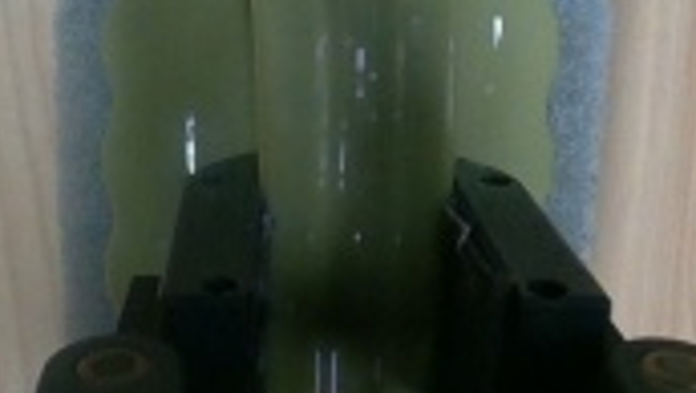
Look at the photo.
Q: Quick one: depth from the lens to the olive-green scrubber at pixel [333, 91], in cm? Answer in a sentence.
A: The distance between the lens and the olive-green scrubber at pixel [333, 91] is 9.2 centimeters.
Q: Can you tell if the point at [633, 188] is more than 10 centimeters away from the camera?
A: yep
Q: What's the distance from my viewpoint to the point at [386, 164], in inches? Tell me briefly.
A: The depth of the point at [386, 164] is 3.7 inches.
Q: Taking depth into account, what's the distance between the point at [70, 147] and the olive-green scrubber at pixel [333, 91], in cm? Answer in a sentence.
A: The point at [70, 147] and the olive-green scrubber at pixel [333, 91] sit about 9.6 centimeters from each other.
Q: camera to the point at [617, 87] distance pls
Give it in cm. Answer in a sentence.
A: Looking through the camera, the point at [617, 87] is about 23.7 centimeters away.
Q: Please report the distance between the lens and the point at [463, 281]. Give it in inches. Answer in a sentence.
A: Along the camera's viewing axis, the point at [463, 281] is 3.5 inches out.
